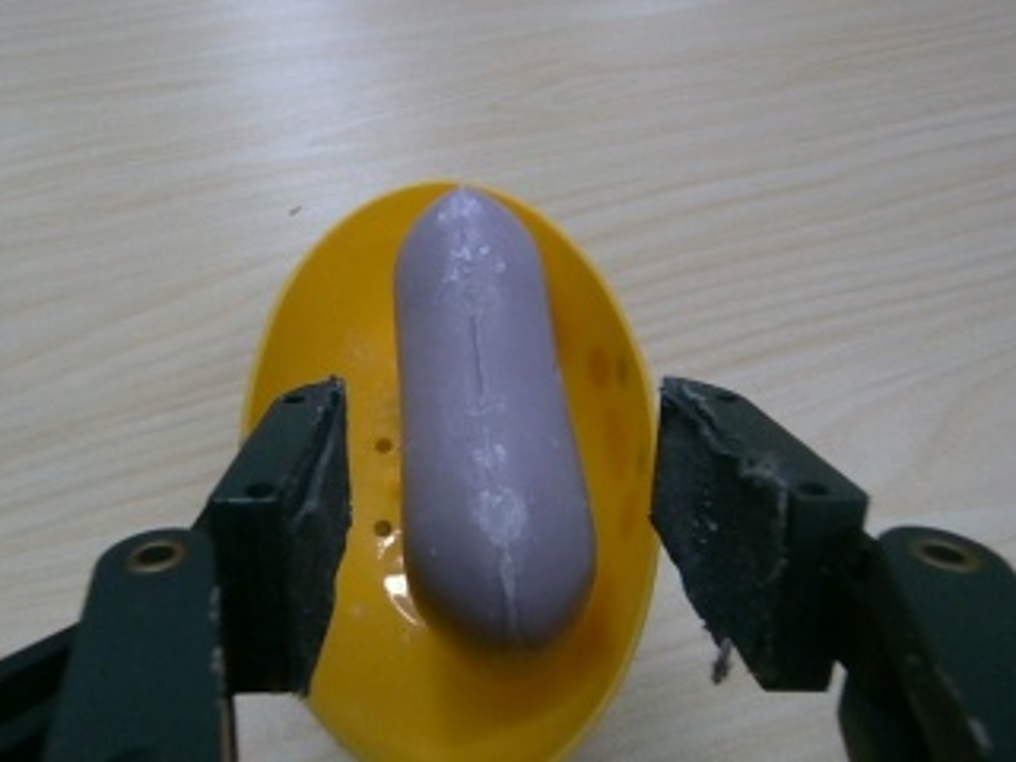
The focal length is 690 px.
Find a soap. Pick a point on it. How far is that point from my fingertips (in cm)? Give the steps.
Where the fingertips would meet: pixel (506, 427), depth ~ 11.4 cm
Soap: pixel (484, 417), depth ~ 11.9 cm
Forward = object depth - fingertip depth = 11.9 - 11.4 = 0.5 cm
Right of the fingertips ~ -0.3 cm
Down from the fingertips ~ -0.1 cm
Straight-line distance = sqrt(forward**2 + right**2 + down**2) = sqrt(0.5**2 + (-0.3)**2 + (-0.1)**2) = 0.6 cm
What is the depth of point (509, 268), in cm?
14.0
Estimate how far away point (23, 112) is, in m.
0.277
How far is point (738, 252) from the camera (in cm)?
22.7
